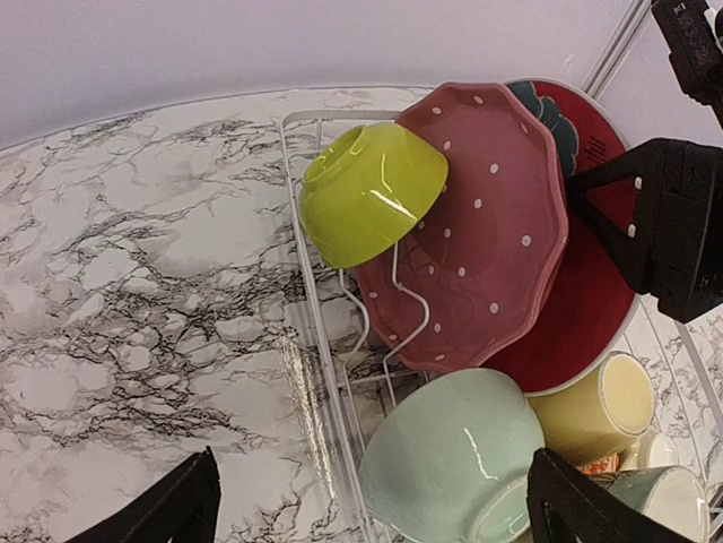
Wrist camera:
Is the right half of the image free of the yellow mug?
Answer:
no
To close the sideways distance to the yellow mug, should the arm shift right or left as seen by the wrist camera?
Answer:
right
